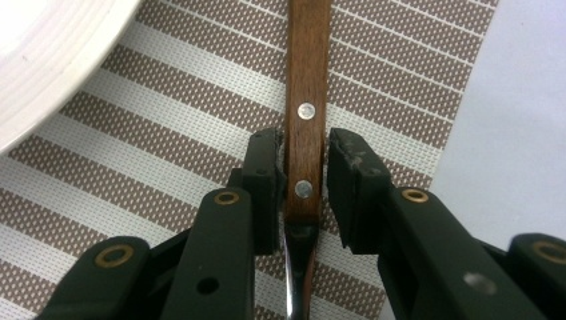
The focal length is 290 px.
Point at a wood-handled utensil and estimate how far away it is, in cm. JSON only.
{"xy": [305, 100], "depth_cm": 9.5}
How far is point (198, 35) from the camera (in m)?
0.114
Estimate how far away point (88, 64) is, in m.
0.074
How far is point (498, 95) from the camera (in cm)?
11.5
